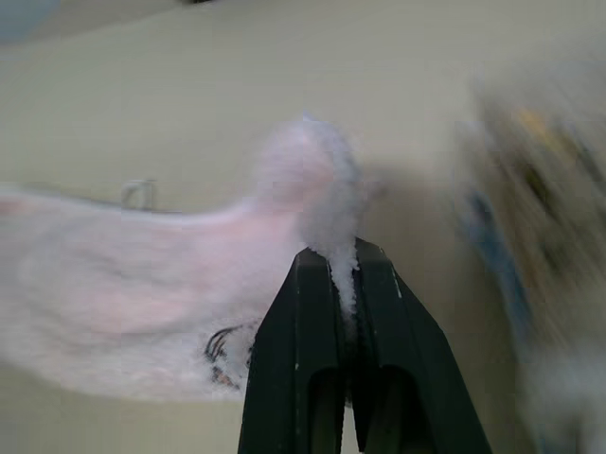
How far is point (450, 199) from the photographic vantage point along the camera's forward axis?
181mm

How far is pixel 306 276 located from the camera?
0.236 ft

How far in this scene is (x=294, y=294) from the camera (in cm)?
7.0

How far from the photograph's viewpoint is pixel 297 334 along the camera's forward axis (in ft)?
0.204

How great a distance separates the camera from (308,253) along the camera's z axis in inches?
3.14

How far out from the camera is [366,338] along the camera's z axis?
0.064 m

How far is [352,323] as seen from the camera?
6.8 centimetres

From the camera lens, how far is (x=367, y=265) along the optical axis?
0.073m

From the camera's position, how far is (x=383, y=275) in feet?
0.234
